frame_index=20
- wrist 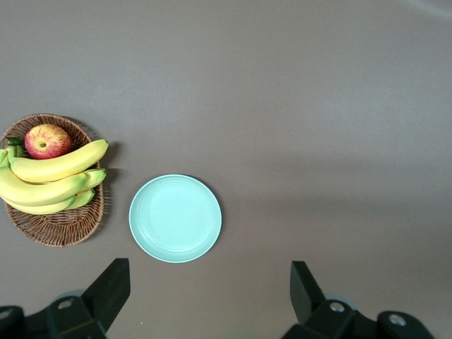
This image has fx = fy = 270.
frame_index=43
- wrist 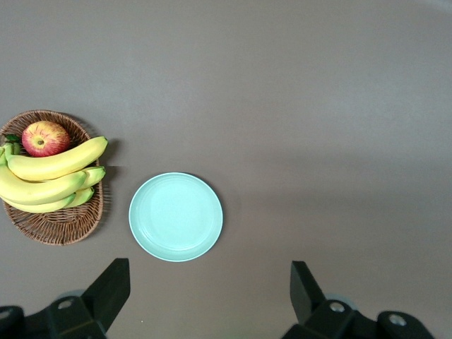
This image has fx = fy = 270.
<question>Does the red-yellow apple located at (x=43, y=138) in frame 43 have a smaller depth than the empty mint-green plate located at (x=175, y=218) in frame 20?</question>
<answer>yes</answer>
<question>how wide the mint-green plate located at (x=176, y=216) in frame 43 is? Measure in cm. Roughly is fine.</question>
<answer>20cm</answer>
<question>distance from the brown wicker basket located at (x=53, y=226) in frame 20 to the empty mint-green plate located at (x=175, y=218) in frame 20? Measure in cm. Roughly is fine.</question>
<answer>27cm</answer>
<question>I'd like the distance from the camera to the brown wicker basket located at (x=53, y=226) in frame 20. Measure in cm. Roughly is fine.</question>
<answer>60cm</answer>
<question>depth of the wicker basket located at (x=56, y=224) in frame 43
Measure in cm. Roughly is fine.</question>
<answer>59cm</answer>
